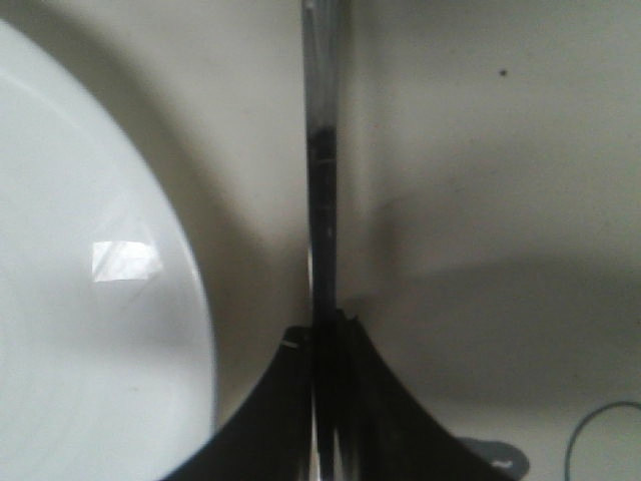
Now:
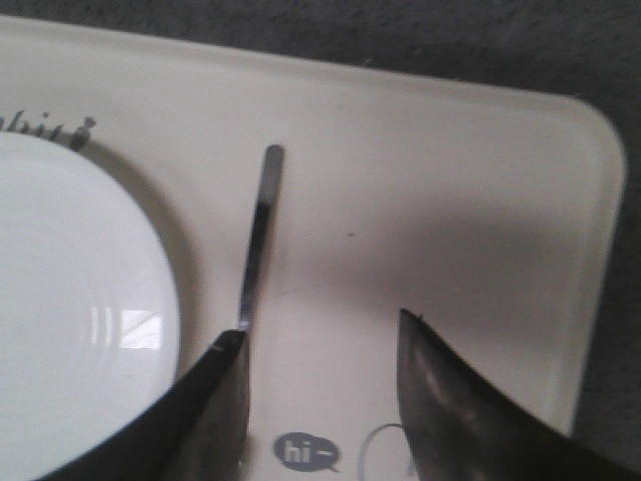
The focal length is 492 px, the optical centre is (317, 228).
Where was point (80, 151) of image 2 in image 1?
out of view
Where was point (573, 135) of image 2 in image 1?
out of view
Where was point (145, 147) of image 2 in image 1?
out of view
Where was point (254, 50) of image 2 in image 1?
out of view
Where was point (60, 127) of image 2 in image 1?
out of view
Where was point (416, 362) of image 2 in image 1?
on the gripper
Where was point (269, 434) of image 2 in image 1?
hidden
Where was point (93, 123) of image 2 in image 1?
out of view
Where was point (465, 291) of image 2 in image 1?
out of view
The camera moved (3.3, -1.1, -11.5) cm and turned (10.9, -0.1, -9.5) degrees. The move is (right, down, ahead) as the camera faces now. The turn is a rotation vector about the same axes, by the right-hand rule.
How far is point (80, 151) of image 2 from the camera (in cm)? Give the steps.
Same point in image 1: out of view, so can't triangulate
Depth ≈ 23.8 cm
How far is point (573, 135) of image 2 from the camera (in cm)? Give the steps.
Same point in image 1: out of view, so can't triangulate
Depth ≈ 22.5 cm
